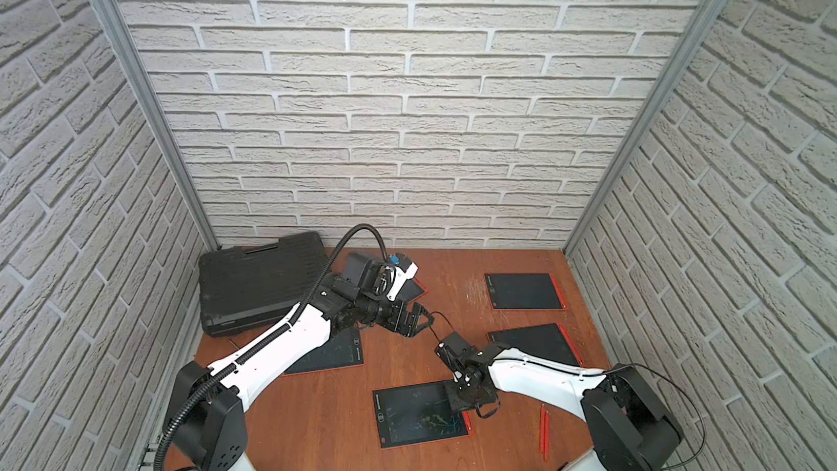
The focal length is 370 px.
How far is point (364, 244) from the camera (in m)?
1.27
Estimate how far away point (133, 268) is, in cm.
84.9
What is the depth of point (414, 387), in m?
0.94
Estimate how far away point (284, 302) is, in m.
1.00
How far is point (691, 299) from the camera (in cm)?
78.4
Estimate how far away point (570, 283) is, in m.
1.16
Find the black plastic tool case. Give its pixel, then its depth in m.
(251, 285), 1.064 m
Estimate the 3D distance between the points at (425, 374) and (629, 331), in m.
0.55
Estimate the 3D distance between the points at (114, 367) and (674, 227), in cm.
126.7
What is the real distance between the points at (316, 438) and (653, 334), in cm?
83.9
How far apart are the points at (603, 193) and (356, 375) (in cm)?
86.3
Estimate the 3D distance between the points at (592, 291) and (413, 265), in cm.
72.7
